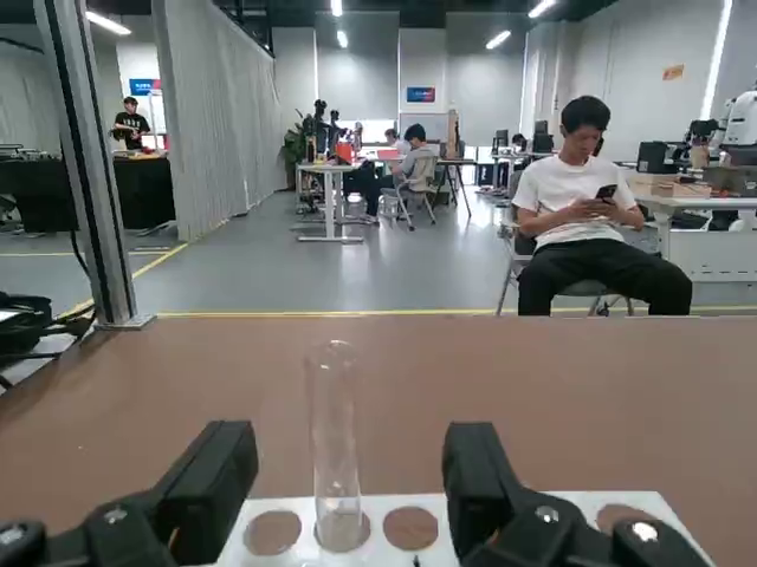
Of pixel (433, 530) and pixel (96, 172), pixel (96, 172) is higher.
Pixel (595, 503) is 103 mm above the table.
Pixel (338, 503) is 122 mm above the table.
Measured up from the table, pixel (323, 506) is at 120 mm.
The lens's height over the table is 256 mm.
